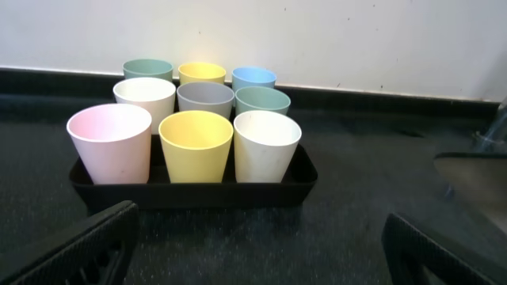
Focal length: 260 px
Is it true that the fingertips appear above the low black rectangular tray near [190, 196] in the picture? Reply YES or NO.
NO.

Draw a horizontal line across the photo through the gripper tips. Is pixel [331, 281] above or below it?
Below.

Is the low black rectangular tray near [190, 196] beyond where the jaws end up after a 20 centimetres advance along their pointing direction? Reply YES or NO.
NO.

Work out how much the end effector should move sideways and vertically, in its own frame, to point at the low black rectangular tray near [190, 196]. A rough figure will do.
Left: 7 centimetres / down: 10 centimetres.

